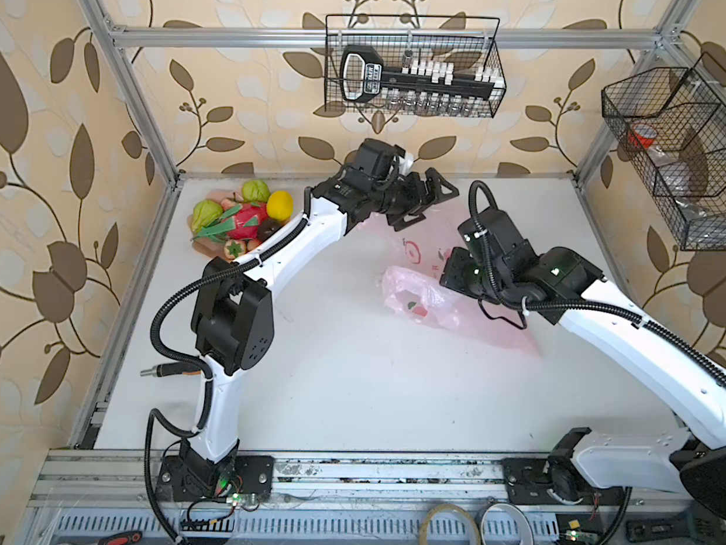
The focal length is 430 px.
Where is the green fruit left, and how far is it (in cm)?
(205, 211), 103.9 cm
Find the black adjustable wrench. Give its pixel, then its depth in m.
(703, 527), 0.701 m
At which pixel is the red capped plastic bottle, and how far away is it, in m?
(644, 138), 0.820 m
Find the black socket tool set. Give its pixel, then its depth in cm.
(423, 84), 84.5 cm
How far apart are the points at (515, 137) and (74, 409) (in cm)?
120.3
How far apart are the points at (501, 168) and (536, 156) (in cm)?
9.7
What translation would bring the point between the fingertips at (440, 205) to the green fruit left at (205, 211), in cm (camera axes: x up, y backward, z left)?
-0.6, -20.3, 52.4
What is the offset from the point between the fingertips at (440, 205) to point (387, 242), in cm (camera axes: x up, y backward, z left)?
-8.0, -15.7, 9.0
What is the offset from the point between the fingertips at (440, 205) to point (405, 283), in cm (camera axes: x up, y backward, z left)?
-13.0, 13.7, 8.6
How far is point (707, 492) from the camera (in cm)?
43.8
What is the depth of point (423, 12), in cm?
90.6
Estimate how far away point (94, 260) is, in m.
0.93
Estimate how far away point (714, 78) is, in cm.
80.8
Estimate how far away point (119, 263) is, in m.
1.01
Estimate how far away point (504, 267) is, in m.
0.55
